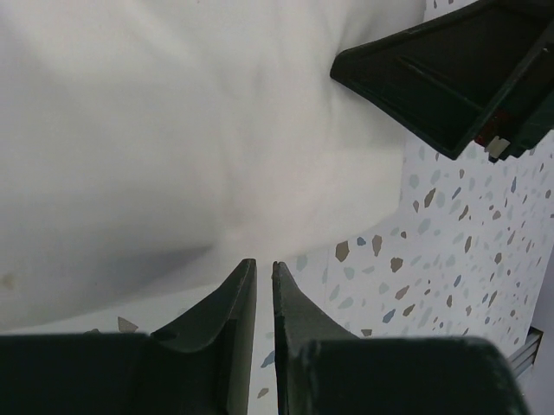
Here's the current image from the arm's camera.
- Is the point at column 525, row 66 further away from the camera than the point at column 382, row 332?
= no
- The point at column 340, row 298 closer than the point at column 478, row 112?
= no
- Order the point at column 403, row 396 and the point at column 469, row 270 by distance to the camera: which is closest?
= point at column 403, row 396
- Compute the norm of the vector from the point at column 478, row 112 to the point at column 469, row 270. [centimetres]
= 31.4
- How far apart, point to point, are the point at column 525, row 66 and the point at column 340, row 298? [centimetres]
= 20.3
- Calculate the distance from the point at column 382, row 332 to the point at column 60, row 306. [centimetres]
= 27.6
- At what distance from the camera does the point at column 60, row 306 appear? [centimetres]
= 16.0
